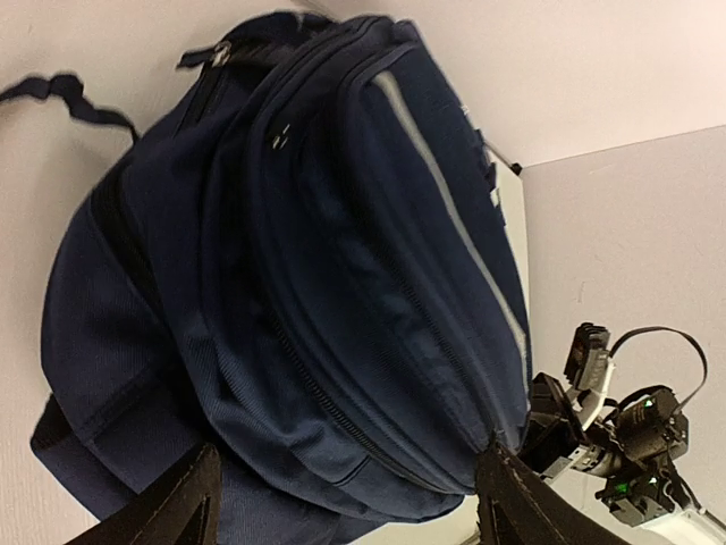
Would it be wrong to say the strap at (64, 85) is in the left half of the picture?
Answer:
No.
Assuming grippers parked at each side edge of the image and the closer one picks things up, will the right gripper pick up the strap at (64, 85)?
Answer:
No.
